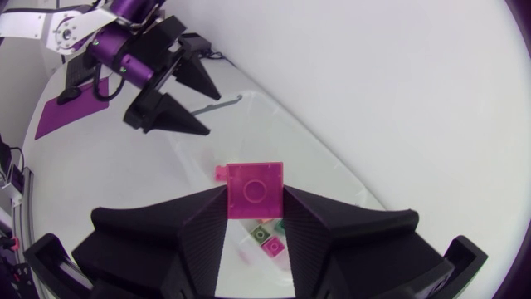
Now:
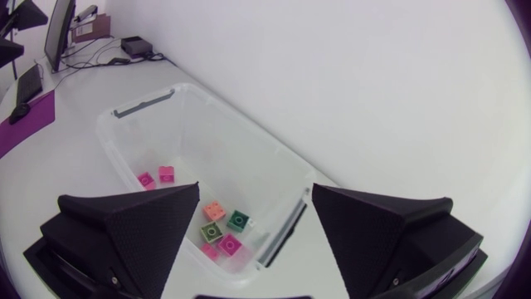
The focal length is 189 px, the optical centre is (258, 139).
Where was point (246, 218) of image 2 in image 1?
hidden
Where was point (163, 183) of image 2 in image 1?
[219, 181]
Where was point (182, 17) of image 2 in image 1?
[243, 20]
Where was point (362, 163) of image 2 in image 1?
[405, 184]
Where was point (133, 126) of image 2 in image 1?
hidden
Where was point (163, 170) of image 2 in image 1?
[221, 169]
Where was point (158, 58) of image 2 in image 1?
[217, 57]
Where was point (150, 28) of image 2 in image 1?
[208, 26]
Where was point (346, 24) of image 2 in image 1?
[404, 46]
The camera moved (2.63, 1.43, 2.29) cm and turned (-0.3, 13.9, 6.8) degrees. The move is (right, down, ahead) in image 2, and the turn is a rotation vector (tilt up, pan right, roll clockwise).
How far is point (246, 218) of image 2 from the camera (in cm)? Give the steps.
Match in image 1: hidden, so can't triangulate
Estimated depth ≈ 33.3 cm
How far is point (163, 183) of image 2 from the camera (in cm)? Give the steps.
Match in image 1: (219, 181)
Lens distortion: too large to triangulate
Estimated depth ≈ 34.5 cm
